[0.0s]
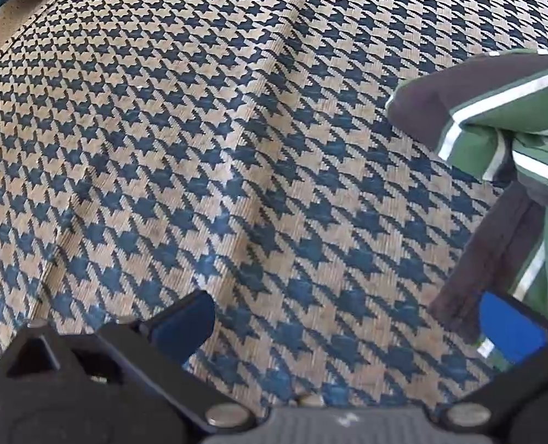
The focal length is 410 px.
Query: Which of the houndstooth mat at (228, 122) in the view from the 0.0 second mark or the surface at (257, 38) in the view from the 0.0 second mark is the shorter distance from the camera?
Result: The nearer to the camera, of the houndstooth mat at (228, 122) in the view from the 0.0 second mark and the surface at (257, 38) in the view from the 0.0 second mark, is the houndstooth mat at (228, 122) in the view from the 0.0 second mark.
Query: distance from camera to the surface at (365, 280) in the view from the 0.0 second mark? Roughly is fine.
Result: The surface at (365, 280) in the view from the 0.0 second mark sits 187 millimetres from the camera.
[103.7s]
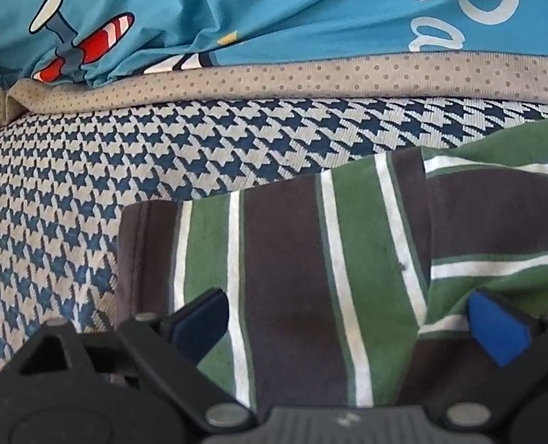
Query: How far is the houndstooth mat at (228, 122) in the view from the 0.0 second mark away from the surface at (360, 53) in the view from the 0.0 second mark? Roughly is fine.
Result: Taking depth into account, the houndstooth mat at (228, 122) in the view from the 0.0 second mark and the surface at (360, 53) in the view from the 0.0 second mark are 111 millimetres apart.
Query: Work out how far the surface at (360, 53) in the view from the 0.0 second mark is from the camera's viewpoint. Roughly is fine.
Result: The estimated depth of the surface at (360, 53) in the view from the 0.0 second mark from the camera is 273 millimetres.
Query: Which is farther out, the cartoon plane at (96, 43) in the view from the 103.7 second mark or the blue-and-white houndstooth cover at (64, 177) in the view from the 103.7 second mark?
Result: Of the cartoon plane at (96, 43) in the view from the 103.7 second mark and the blue-and-white houndstooth cover at (64, 177) in the view from the 103.7 second mark, the camera is farther from the cartoon plane.
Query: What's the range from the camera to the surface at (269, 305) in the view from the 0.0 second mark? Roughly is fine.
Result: The distance between the lens and the surface at (269, 305) in the view from the 0.0 second mark is 185 millimetres.
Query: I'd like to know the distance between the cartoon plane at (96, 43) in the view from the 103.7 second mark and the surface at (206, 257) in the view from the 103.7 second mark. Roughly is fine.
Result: In the real scene, the cartoon plane at (96, 43) in the view from the 103.7 second mark and the surface at (206, 257) in the view from the 103.7 second mark are separated by 282 millimetres, point to point.
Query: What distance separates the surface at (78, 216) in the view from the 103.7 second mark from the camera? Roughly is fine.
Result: The surface at (78, 216) in the view from the 103.7 second mark is at a depth of 258 millimetres.
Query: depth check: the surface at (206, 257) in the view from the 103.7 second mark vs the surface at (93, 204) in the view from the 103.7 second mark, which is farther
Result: Depth comparison of the surface at (206, 257) in the view from the 103.7 second mark and the surface at (93, 204) in the view from the 103.7 second mark: the farther is the surface at (93, 204) in the view from the 103.7 second mark.
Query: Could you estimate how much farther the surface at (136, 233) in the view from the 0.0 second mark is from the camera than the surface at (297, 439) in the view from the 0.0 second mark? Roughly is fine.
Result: With the surface at (297, 439) in the view from the 0.0 second mark set to zero depth, the surface at (136, 233) in the view from the 0.0 second mark sits at 156 millimetres.
